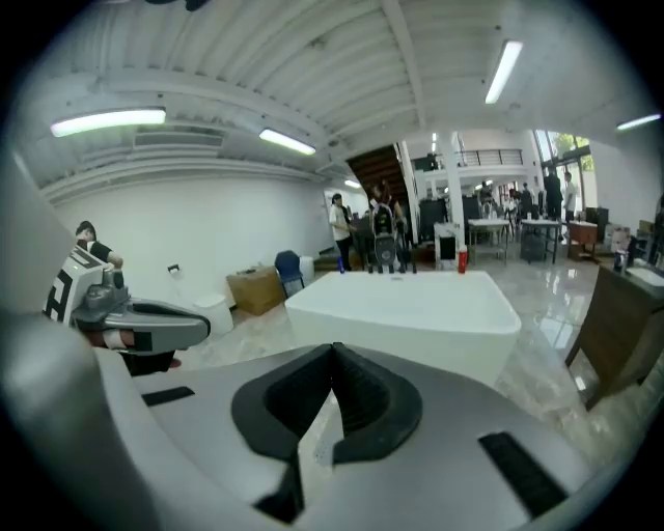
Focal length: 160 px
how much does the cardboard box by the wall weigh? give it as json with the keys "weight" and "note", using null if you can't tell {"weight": null, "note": "can't tell the box's weight from a photo"}
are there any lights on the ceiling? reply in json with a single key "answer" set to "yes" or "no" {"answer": "yes"}
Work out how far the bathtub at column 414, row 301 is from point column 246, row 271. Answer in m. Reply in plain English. Roughly 2.39 m in a straight line.
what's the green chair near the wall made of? the chair near the wall is actually dark blue, not green, and it looks like plastic.
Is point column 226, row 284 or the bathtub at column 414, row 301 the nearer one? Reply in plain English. That's the bathtub at column 414, row 301.
